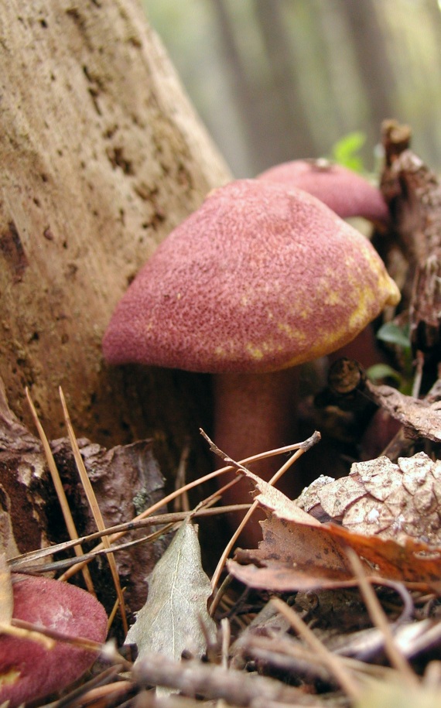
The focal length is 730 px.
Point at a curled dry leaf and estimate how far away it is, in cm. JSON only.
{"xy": [176, 603], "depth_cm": 14.0}
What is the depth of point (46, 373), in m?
0.183
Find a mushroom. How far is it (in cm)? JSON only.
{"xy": [251, 306], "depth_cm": 16.3}
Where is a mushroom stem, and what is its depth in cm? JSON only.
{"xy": [255, 429], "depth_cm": 19.7}
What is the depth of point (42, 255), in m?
0.187
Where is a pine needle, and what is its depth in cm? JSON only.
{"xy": [94, 507], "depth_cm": 16.1}
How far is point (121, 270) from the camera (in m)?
0.209
